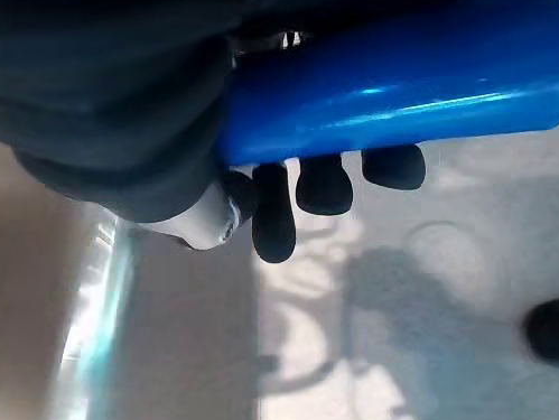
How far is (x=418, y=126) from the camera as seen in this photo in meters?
0.09

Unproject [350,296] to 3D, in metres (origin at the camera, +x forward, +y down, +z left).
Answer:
(0.419, 0.103, -0.084)

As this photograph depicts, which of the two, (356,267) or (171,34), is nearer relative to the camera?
(171,34)

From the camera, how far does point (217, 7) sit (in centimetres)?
5.0

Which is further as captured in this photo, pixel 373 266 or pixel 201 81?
pixel 373 266

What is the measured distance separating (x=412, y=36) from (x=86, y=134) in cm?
7.3

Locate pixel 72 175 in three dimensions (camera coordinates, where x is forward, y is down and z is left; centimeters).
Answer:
(6.4, -0.6, 3.7)

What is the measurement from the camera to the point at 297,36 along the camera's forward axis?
10.2cm

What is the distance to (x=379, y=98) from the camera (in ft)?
0.29

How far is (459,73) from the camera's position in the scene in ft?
0.27

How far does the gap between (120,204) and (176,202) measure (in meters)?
0.01

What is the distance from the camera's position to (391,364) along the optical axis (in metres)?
0.40

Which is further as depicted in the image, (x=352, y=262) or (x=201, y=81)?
(x=352, y=262)

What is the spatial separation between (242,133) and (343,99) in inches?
1.19

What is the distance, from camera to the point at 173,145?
6.6cm

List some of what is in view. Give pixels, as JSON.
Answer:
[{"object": "glossy blue cylindrical grip", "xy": [408, 67]}]

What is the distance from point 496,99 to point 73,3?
8.5cm

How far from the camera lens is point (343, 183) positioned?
0.468 feet
